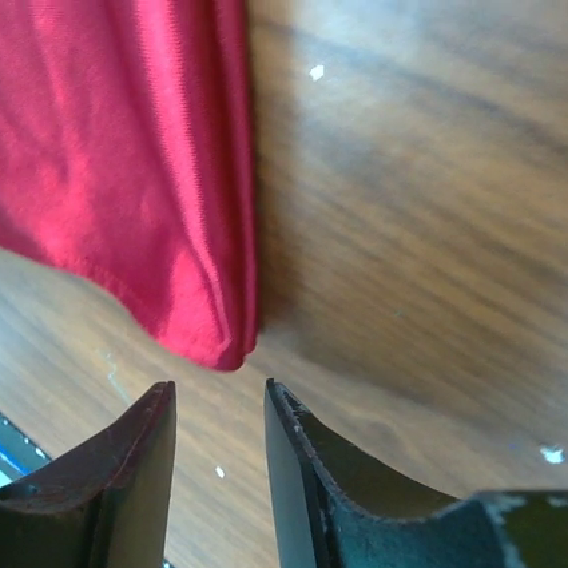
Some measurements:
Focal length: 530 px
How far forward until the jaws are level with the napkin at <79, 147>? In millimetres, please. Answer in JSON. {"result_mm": 64}
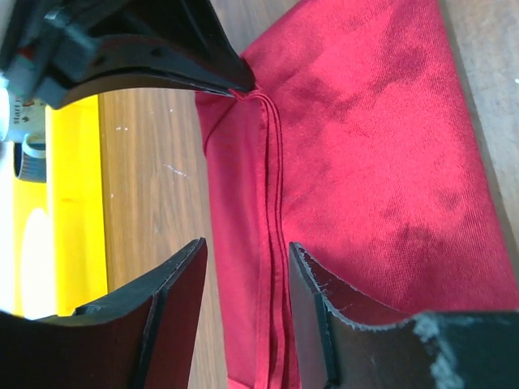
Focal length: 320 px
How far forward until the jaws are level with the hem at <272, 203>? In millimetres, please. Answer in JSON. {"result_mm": 49}
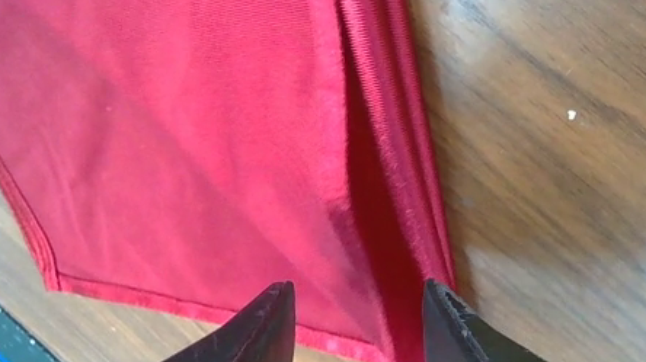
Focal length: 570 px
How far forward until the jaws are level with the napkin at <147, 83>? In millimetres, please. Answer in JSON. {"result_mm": 75}
